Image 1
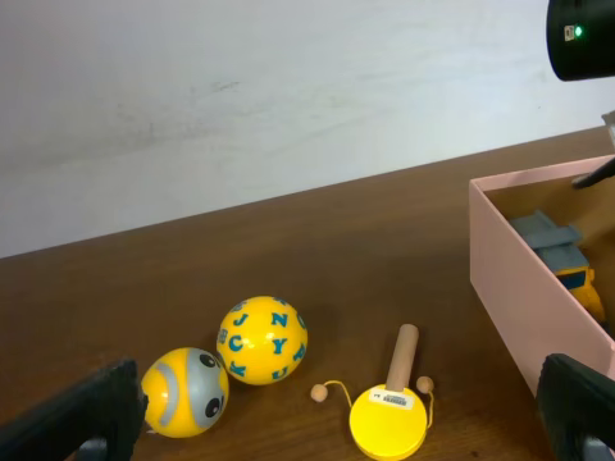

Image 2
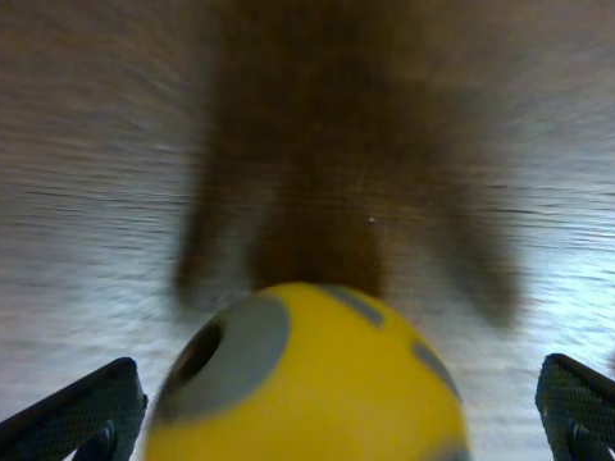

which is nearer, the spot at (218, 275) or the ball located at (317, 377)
ball located at (317, 377)
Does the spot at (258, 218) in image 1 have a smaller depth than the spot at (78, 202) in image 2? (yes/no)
no
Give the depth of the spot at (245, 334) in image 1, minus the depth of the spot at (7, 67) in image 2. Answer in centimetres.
20.5
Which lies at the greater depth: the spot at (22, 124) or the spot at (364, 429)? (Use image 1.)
spot at (22, 124)
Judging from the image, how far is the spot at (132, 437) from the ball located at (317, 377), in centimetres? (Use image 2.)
5.9
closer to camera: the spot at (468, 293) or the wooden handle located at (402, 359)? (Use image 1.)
wooden handle located at (402, 359)
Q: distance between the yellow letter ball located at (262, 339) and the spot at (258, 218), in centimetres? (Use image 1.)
30.7
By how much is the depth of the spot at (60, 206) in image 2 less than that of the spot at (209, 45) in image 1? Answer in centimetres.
42.9
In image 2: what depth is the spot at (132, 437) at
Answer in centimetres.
9.4
